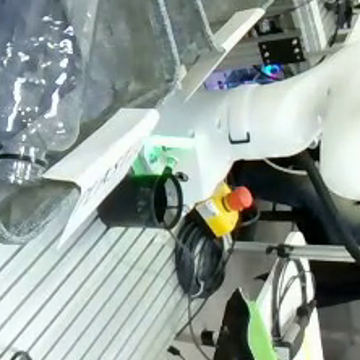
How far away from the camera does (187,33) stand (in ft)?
1.971

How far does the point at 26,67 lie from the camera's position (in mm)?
486

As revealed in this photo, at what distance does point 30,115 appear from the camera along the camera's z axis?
19.02 inches

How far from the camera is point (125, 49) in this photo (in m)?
0.571

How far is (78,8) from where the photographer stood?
20.96 inches
